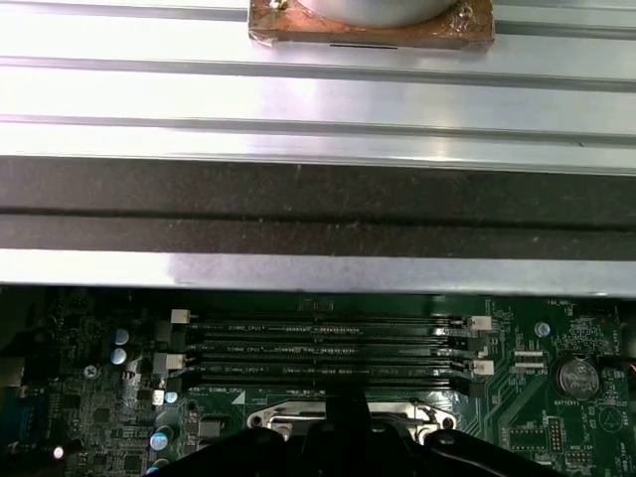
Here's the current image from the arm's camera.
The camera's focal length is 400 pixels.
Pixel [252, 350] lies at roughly 19.6 centimeters from the camera.
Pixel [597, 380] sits 19.5 centimeters from the camera.
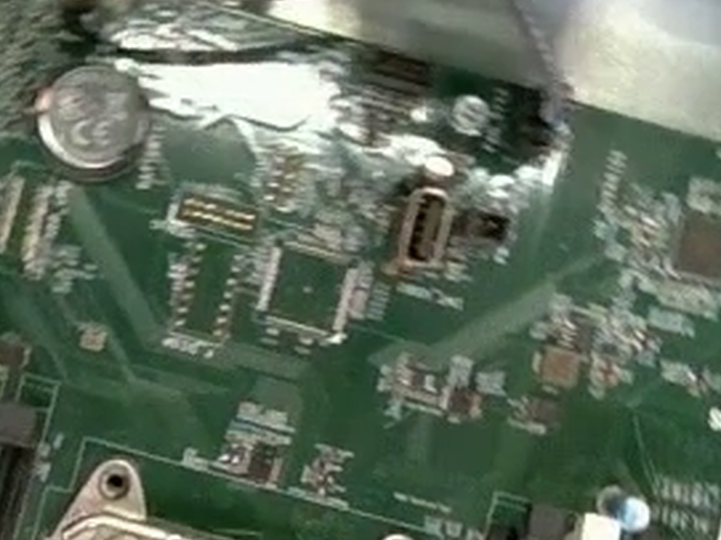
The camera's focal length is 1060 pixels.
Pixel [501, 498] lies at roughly 21.0 centimeters from the camera.
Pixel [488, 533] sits 20.7 centimeters from the camera.
